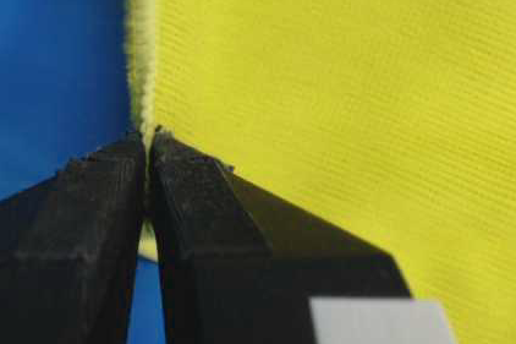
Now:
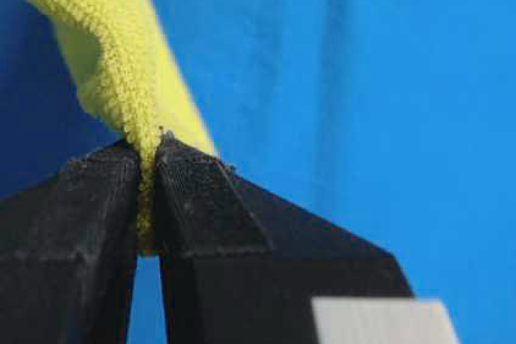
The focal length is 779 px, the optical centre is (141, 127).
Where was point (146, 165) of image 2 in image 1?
moved
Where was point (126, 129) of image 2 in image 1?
moved
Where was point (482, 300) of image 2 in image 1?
out of view
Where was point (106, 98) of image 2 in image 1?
moved
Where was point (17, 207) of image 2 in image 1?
on the gripper
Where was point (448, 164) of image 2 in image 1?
out of view
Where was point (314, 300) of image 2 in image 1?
on the gripper
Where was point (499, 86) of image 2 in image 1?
out of view
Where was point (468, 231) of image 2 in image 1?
out of view
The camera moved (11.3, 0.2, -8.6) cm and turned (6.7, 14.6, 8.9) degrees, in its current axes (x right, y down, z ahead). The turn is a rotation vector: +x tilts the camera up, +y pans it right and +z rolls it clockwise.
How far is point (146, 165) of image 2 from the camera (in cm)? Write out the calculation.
Same point in image 1: it moved, so can't triangulate
Depth ≈ 14.9 cm
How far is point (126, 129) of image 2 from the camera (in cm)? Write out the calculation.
Same point in image 1: it moved, so can't triangulate
Depth ≈ 14.6 cm
